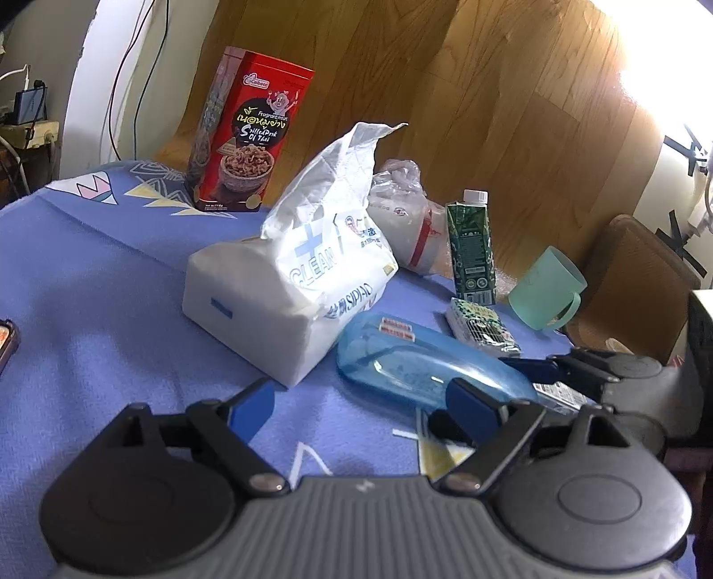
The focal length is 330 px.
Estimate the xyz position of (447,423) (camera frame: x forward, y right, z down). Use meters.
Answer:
(0.179, 0.047, 0.067)

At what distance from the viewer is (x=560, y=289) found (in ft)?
1.233

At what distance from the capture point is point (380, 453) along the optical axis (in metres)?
0.157

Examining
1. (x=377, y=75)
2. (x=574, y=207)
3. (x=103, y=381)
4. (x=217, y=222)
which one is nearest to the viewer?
(x=103, y=381)

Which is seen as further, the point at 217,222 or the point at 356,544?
the point at 217,222

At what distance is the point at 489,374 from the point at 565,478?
0.451 ft

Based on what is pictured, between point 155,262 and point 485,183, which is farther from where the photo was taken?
point 485,183

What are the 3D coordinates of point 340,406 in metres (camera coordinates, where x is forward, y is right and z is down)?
(0.174, -0.013, 0.054)

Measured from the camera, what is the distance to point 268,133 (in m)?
0.317

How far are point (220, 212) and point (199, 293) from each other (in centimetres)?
20.9

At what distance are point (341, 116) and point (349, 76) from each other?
62mm

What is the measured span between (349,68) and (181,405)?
1.485ft

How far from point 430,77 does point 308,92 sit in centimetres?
17.4

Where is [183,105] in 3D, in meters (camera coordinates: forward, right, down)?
(0.408, -0.296, -0.327)

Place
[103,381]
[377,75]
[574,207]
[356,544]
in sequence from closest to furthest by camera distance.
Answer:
[356,544] < [103,381] < [377,75] < [574,207]

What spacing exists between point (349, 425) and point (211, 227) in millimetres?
237

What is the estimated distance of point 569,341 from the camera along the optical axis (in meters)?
0.423

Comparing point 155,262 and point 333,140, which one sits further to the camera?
point 333,140

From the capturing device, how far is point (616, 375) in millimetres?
165

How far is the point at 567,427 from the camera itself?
0.245ft

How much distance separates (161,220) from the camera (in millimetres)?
270

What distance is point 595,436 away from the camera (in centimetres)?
7.4

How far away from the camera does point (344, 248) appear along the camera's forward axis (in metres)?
0.204
